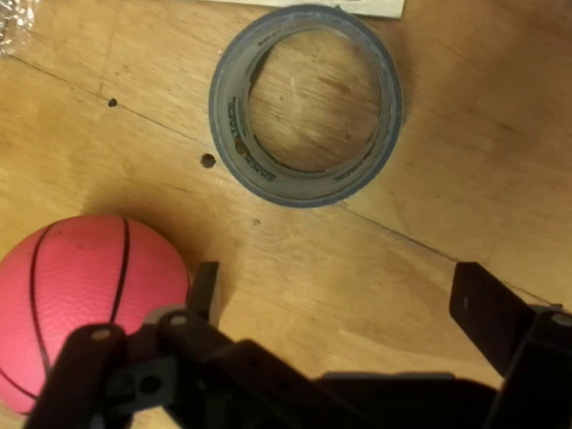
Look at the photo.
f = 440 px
The distance between the lens and pixel (506, 187) is 24.5 cm.
The distance between the lens and pixel (307, 297) is 29.0 cm.
The distance between the lens and pixel (211, 165) is 27.0 cm.
The distance between the lens and pixel (423, 214) is 25.8 cm.
The distance between the lens and pixel (281, 175) is 24.3 cm.
The distance between the lens and pixel (456, 142) is 24.2 cm.
Straight-line distance, pixel (423, 214) to pixel (506, 187): 4.4 cm.
